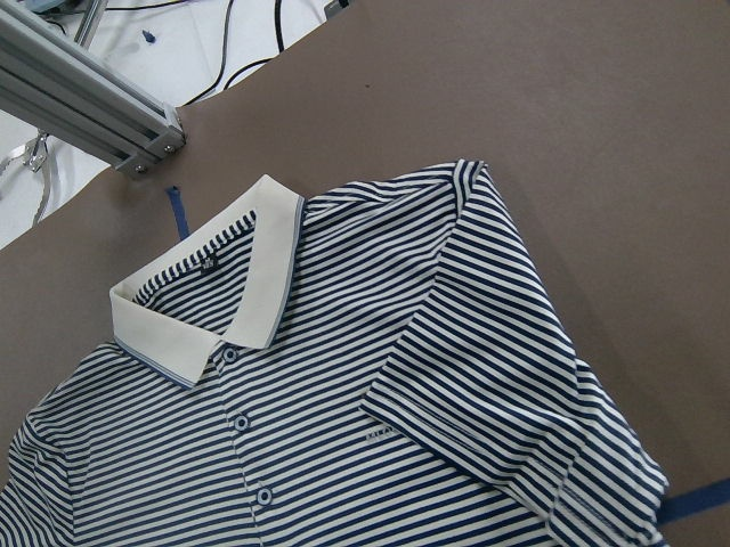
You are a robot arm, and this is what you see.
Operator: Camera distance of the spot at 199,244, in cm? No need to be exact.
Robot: approximately 41 cm
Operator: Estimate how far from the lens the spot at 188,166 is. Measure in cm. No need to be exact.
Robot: approximately 45 cm
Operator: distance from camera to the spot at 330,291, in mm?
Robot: approximately 362 mm
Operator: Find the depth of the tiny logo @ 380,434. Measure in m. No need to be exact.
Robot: approximately 0.32 m
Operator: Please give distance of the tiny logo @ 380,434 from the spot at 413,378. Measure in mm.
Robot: approximately 41 mm
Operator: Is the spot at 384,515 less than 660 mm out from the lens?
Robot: yes
